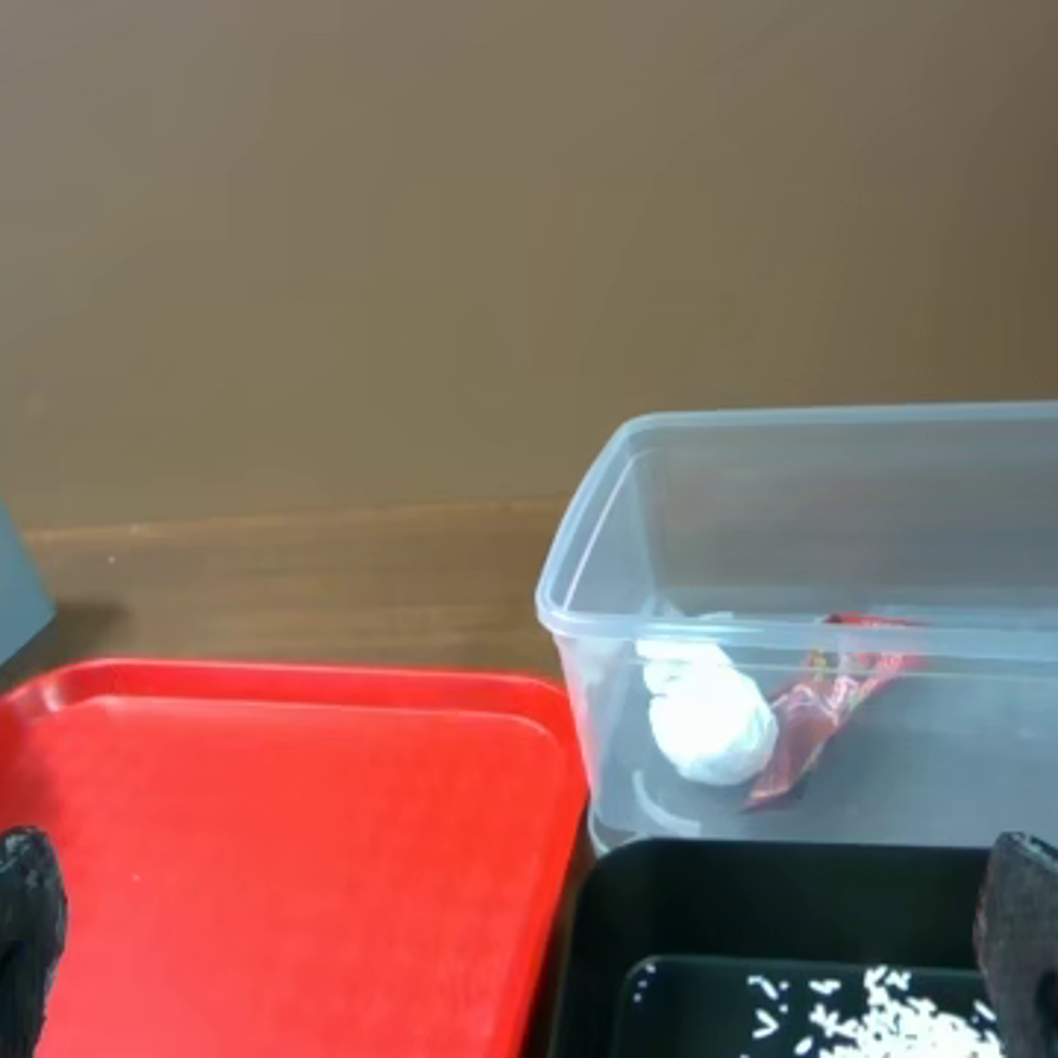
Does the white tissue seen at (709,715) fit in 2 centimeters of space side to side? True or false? False.
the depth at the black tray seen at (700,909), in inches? 11.7 inches.
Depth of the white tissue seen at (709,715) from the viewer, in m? 0.299 meters.
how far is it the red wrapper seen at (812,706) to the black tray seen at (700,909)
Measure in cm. 7.3 centimeters.
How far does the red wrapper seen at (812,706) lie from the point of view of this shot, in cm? 28.4 centimeters.
